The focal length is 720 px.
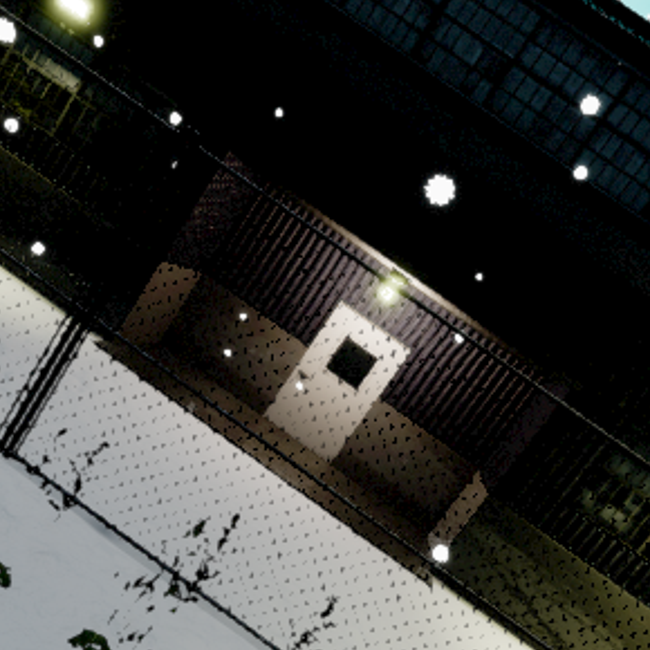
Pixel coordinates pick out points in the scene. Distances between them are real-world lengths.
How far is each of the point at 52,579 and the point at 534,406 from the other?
28.6 feet

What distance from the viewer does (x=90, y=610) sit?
474 centimetres

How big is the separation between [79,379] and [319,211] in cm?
401

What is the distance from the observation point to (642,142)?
1033 centimetres

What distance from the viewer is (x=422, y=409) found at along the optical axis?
1249 centimetres

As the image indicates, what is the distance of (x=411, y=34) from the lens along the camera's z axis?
10809mm

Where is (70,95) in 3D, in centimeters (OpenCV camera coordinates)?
(-383, -333, 1150)

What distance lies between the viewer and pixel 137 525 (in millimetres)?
6332

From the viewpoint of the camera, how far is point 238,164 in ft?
38.2

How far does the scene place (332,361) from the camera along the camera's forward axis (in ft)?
42.0

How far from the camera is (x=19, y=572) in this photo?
4.67 metres

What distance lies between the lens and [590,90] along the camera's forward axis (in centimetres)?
1045

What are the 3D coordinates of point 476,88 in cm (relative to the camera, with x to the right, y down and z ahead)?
(210, -316, 1066)

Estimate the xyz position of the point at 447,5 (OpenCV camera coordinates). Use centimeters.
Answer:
(168, -425, 1075)
